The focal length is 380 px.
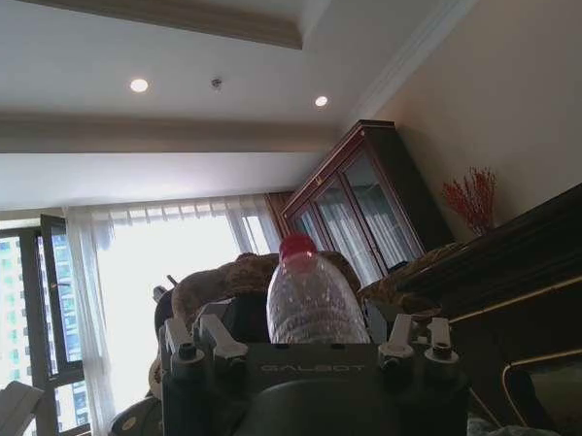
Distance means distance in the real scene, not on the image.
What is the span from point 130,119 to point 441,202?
2.540m

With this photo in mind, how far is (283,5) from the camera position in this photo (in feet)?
8.483

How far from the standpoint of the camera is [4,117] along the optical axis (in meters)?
2.476

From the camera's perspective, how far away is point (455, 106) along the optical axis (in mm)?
2921

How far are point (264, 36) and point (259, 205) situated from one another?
211.5 cm

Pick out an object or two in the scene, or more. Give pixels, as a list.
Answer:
- bottle (311, 299)

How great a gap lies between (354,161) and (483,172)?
3.320 ft

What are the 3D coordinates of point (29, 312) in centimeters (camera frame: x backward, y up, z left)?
(-295.6, -75.5, 209.1)

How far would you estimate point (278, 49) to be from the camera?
2774mm

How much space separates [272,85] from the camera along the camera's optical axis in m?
3.102

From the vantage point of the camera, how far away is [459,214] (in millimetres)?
2741

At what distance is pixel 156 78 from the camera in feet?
8.612

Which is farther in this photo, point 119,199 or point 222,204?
point 222,204

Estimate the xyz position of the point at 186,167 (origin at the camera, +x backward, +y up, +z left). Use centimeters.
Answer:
(-337.3, 45.0, 93.5)

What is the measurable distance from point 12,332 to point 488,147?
3829 mm

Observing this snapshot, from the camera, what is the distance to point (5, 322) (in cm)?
285.8

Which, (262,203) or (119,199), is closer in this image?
(119,199)

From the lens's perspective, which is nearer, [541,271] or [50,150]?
[541,271]
